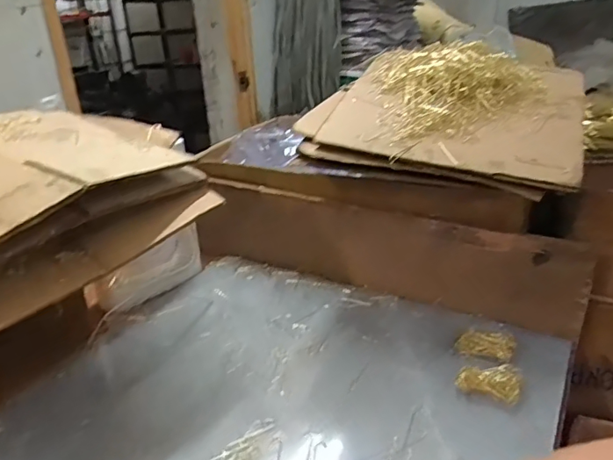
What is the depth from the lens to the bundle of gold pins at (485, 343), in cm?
66.9
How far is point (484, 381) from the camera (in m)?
0.603
